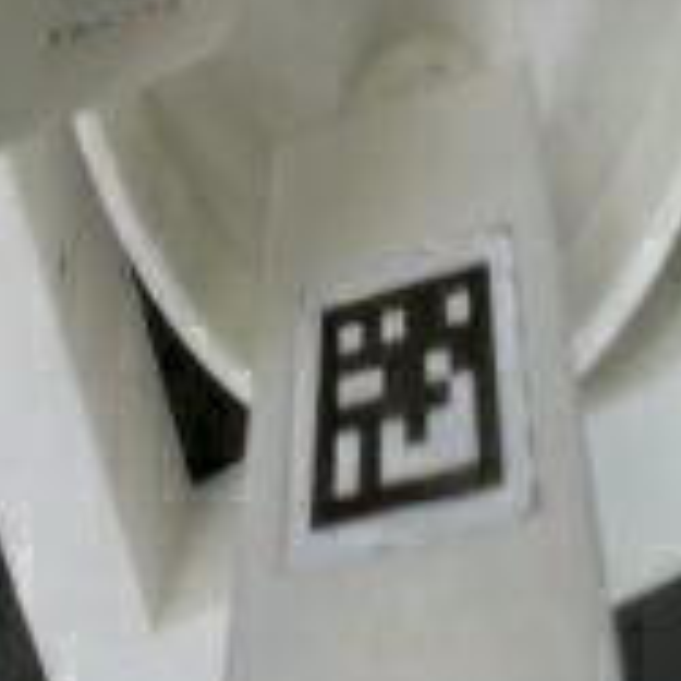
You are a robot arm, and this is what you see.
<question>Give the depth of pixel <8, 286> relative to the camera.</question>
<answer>Pixel <8, 286> sits about 0.134 m away.</answer>
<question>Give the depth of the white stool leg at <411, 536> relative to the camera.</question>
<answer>The white stool leg at <411, 536> sits about 0.082 m away.</answer>
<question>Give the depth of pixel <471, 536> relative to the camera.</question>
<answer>Pixel <471, 536> sits about 0.080 m away.</answer>
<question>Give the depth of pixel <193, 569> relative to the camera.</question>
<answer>Pixel <193, 569> sits about 0.154 m away.</answer>
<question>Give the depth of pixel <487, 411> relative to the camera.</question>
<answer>Pixel <487, 411> sits about 0.087 m away.</answer>
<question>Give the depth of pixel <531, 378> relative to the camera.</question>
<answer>Pixel <531, 378> sits about 0.087 m away.</answer>
